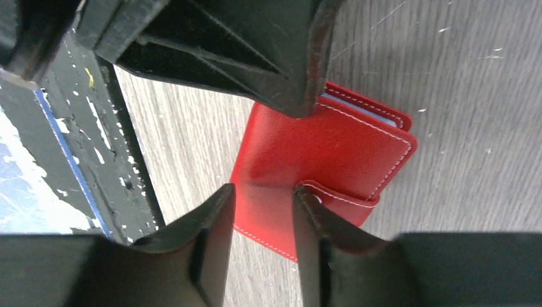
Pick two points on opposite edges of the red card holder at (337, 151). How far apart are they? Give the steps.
Real size ≈ 7.1 cm
Opposite edges: (242, 142), (378, 199)
Apparent size = √((378 - 242)² + (199 - 142)²) = 147 px
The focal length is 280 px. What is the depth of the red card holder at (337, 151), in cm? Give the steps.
Depth = focal length · real size / apparent size = 280 · 7.1 / 147 = 13.5 cm
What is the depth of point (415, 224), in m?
0.159
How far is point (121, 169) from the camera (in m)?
0.210
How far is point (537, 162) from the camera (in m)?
0.125
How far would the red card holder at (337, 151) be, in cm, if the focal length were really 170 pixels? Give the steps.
Depth = focal length · real size / apparent size = 170 · 7.1 / 147 = 8.2 cm
